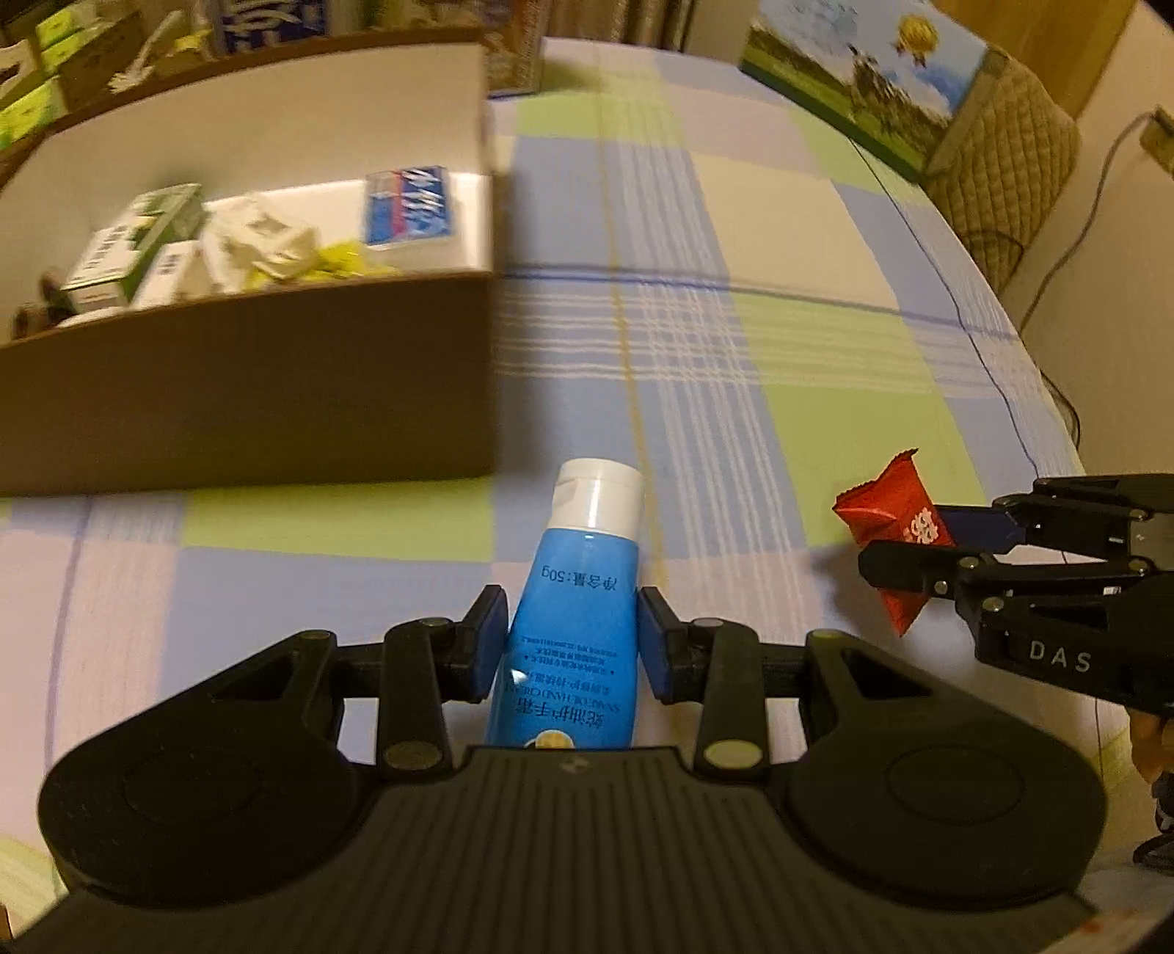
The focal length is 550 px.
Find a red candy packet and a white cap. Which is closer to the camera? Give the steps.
Red candy packet: at (886, 508), depth ≈ 17.8 cm
White cap: at (596, 494), depth ≈ 15.4 cm
Depths: 15.4 < 17.8
Closer to the camera: white cap
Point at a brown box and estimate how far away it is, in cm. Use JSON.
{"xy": [365, 379], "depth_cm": 16.8}
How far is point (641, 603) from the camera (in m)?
0.14
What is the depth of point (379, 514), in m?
0.23
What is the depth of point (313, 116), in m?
0.28
